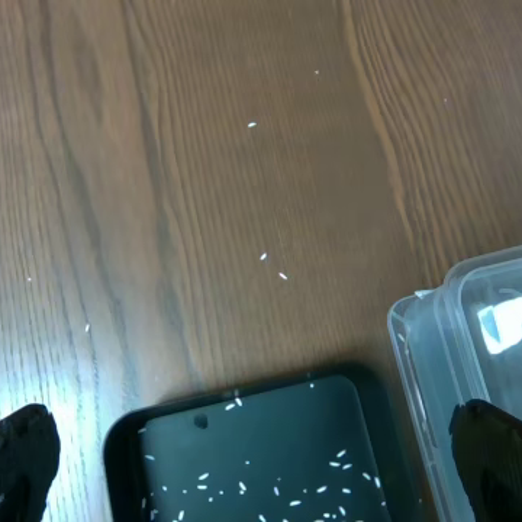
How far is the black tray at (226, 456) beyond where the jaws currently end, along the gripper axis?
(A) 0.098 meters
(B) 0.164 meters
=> (B) 0.164 meters
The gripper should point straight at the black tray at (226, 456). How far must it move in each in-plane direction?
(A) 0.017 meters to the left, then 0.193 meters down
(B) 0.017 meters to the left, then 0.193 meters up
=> (A) 0.017 meters to the left, then 0.193 meters down
